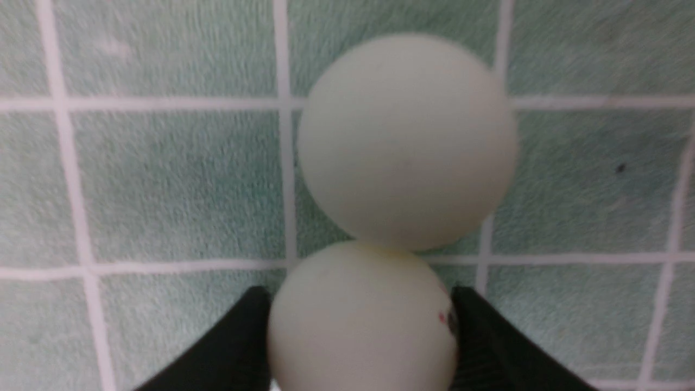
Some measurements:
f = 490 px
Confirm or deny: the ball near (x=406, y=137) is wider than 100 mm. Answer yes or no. No.
